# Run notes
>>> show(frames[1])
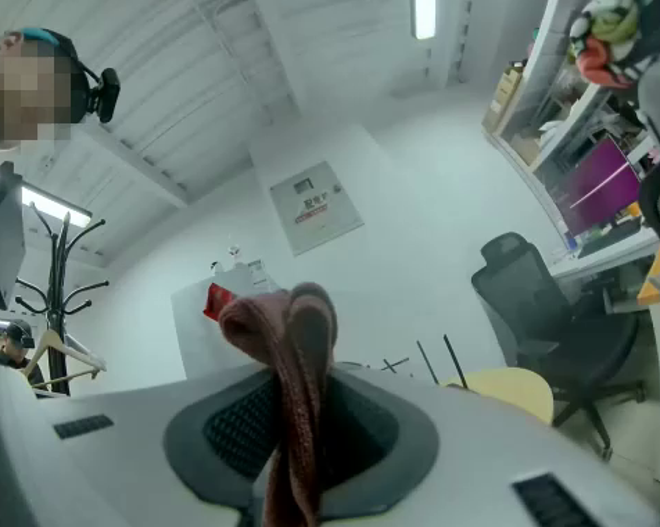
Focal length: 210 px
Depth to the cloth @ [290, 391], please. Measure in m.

0.08 metres or so.

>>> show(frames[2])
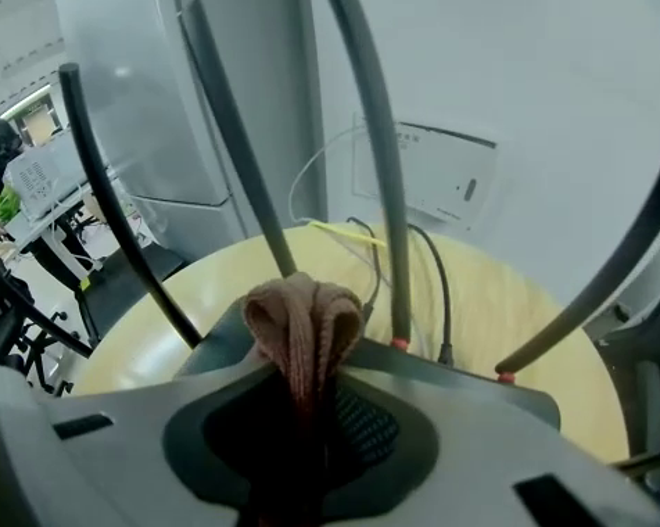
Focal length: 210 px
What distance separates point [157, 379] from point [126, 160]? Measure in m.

About 0.62 metres apart.

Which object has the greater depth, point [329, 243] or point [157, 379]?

Point [329, 243] sits farther back.

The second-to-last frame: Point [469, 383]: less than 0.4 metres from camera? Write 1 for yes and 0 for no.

0

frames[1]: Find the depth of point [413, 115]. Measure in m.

About 1.68 metres.

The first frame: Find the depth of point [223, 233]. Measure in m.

Somewhere near 1.65 metres.

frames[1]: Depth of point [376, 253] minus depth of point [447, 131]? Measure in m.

About -0.39 metres.

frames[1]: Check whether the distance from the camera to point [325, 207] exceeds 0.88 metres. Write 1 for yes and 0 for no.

1

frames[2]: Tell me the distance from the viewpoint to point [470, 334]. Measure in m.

Roughly 0.17 metres from the viewpoint.

